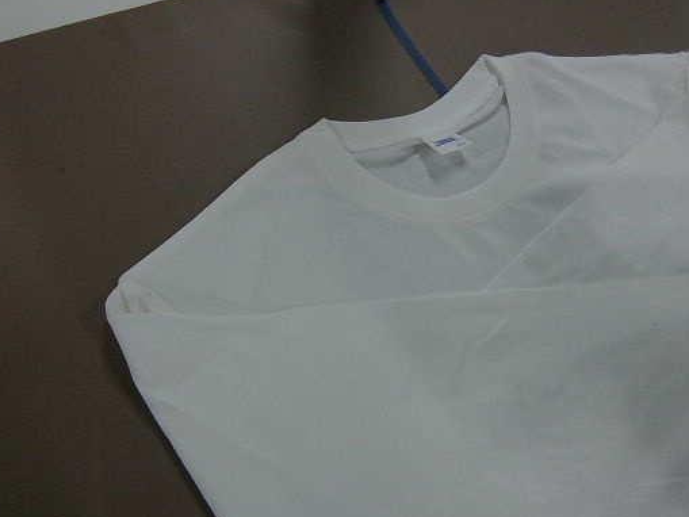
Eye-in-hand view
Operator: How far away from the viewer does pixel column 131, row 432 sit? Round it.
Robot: 14 in or so.
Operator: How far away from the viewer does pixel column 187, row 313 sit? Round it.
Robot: 15 in or so.
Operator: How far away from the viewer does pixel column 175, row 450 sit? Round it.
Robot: 13 in or so.
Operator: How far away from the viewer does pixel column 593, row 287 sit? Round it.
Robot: 17 in or so.
